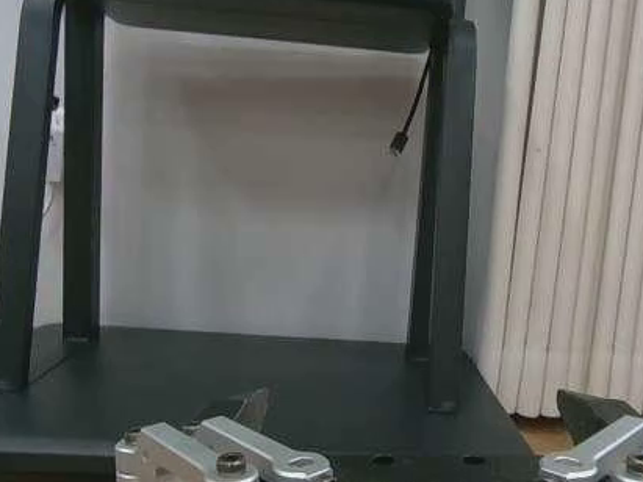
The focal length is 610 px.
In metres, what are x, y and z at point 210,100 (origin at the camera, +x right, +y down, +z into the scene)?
(-0.181, -0.230, 1.045)

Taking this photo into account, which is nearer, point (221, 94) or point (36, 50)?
point (36, 50)

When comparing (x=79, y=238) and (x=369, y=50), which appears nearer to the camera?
(x=79, y=238)

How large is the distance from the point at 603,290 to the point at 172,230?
0.708 meters

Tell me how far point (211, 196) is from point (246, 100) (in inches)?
6.68

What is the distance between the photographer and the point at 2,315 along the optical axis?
2.476 ft

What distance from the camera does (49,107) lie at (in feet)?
2.574

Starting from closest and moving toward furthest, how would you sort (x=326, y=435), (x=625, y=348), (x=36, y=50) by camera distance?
(x=326, y=435) → (x=36, y=50) → (x=625, y=348)

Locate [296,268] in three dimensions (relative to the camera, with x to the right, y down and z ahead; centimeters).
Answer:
(-4.1, 4.9, 107.0)

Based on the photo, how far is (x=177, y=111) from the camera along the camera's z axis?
3.446 feet

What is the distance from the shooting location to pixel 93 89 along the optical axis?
0.924 meters

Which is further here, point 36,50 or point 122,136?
point 122,136

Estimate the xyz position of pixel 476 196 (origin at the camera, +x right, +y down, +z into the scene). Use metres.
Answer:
(0.257, -0.073, 0.999)

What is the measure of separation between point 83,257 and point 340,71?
49.6 centimetres

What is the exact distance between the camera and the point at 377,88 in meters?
1.024

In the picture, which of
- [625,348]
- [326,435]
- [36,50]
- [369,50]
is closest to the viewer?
[326,435]

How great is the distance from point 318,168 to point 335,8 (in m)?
0.326

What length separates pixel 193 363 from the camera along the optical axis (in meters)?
0.894

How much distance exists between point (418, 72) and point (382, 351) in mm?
466

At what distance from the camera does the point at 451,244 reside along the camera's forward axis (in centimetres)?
76.4

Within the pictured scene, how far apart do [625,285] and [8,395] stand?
33.23 inches

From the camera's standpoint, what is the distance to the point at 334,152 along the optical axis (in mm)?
1042

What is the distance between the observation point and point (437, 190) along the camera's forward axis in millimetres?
770
